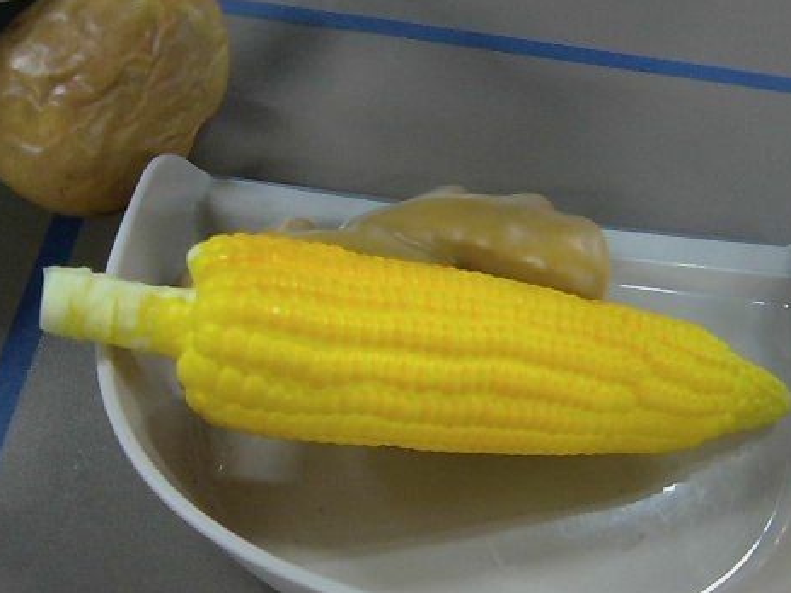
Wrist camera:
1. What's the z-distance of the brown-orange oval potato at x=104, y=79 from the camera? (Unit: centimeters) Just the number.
24.2
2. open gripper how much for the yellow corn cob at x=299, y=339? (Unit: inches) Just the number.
1.8
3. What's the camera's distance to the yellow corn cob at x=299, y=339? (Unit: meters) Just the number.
0.182
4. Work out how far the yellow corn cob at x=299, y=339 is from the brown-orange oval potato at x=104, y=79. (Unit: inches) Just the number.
5.0
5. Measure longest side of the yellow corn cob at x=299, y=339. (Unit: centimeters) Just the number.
20.9
